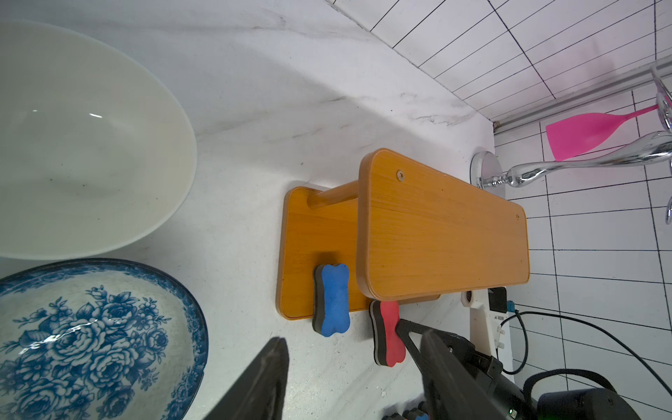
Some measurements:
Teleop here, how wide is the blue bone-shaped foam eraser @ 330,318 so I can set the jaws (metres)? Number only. 0.037
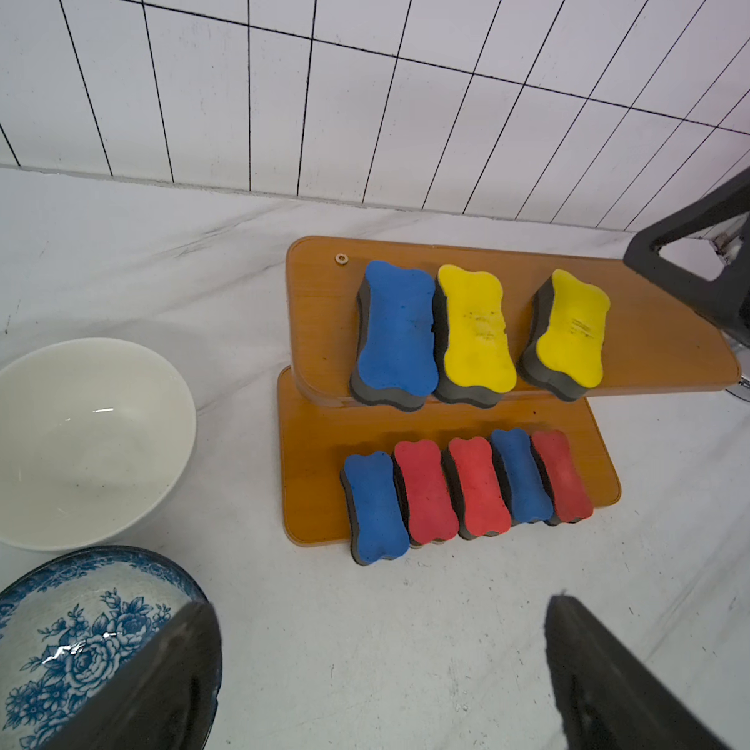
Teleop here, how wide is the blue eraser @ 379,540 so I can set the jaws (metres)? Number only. 0.035
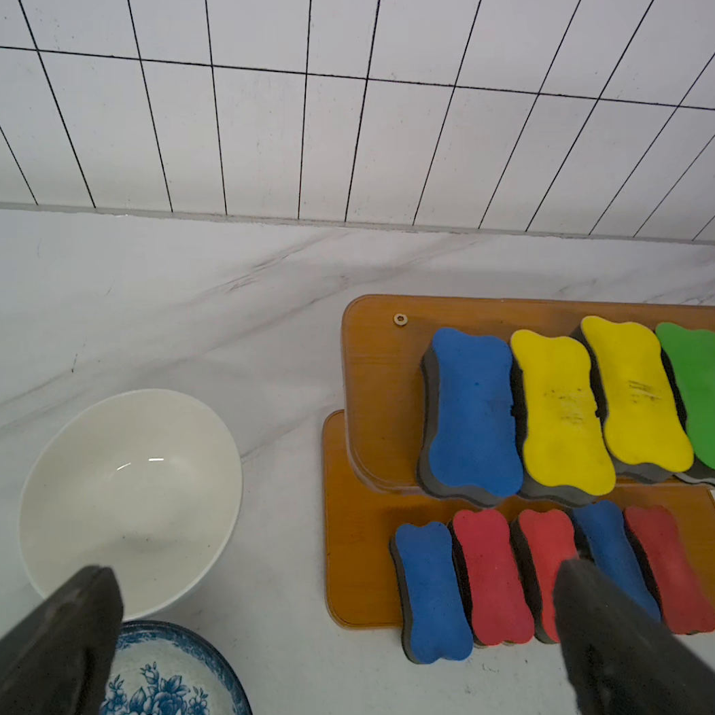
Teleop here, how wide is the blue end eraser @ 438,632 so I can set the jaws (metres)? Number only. 0.034
